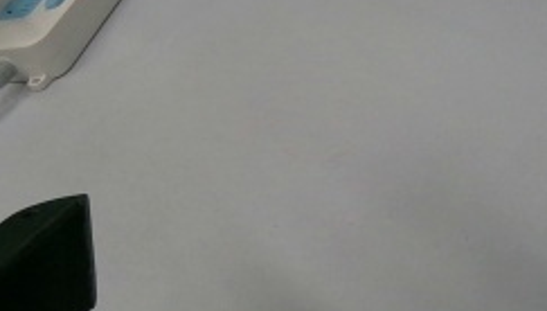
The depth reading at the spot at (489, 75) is 8.4 in.
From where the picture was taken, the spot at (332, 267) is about 6.9 in away.
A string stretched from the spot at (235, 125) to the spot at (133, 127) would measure 2.4 in.
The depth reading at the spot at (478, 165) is 7.3 in.
